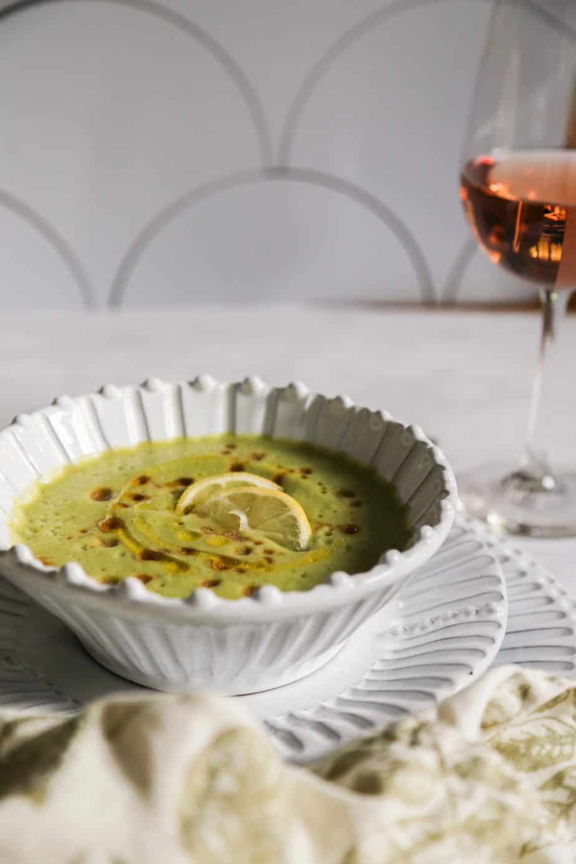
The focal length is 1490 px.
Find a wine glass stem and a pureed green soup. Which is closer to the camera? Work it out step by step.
Wine glass stem: pixel (539, 388), depth ~ 70.0 cm
Pureed green soup: pixel (192, 543), depth ~ 52.4 cm
Comparison: 52.4 < 70.0
Closer: pureed green soup
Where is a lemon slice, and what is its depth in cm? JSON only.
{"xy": [260, 514], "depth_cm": 53.8}
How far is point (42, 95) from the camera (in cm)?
86.0
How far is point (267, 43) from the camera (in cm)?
86.5
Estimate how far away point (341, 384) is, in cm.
81.7
